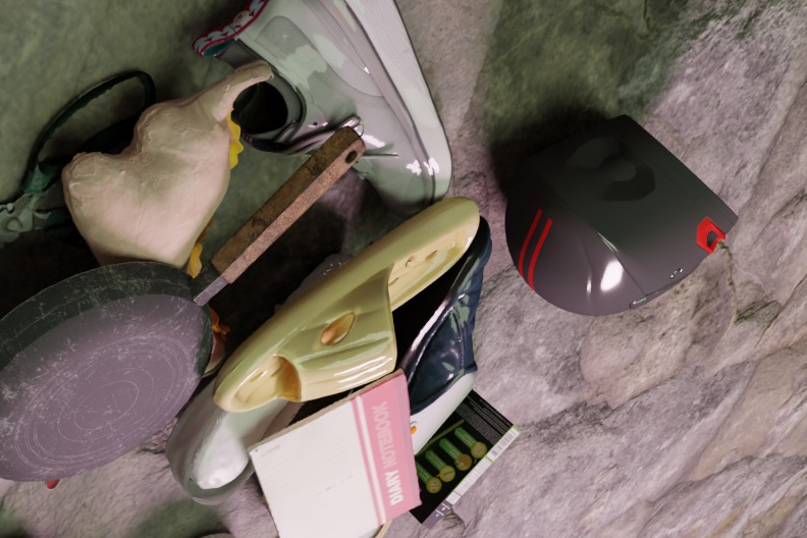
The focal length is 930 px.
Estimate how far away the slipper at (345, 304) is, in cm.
72.1
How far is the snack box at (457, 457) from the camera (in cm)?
104.5
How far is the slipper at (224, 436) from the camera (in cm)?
80.5
